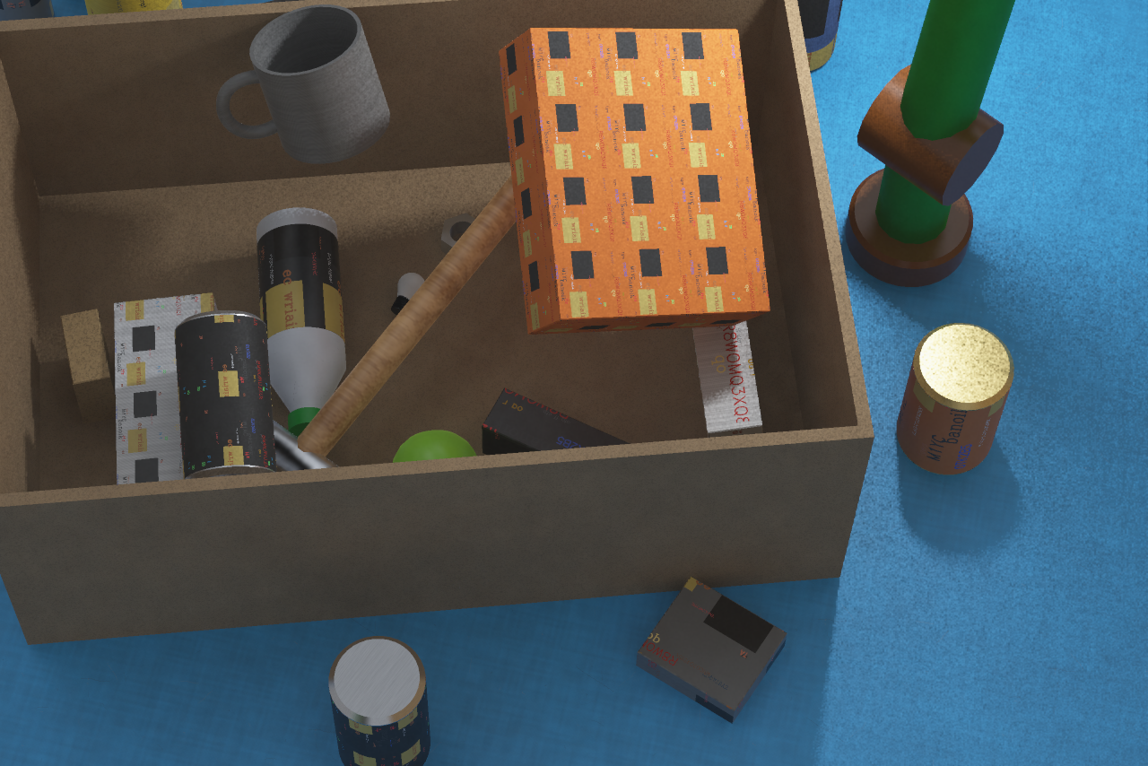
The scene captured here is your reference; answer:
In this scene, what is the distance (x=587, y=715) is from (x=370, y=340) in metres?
0.353

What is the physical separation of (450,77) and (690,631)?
0.467 meters

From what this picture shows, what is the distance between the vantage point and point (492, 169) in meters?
2.160

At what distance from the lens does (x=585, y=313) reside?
186.1cm

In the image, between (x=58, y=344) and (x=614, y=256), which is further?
(x=58, y=344)

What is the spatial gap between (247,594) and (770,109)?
0.560 metres

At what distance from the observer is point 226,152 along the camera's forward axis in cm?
211.2

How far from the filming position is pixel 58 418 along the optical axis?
6.692ft

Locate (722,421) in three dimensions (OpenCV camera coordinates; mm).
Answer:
(108, 28, 1937)

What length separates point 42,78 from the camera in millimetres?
2004

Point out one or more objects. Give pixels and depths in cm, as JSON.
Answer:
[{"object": "bottle", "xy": [301, 309], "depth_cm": 201.9}]

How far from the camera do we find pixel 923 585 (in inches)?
78.26

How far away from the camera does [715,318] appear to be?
6.322 ft

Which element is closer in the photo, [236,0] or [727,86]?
[727,86]

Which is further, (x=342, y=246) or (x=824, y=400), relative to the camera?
(x=342, y=246)

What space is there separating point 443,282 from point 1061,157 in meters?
0.538

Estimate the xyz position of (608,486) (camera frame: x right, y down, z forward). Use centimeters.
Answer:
(2.4, 7.1, 182.3)

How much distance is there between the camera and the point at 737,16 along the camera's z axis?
2.024 metres
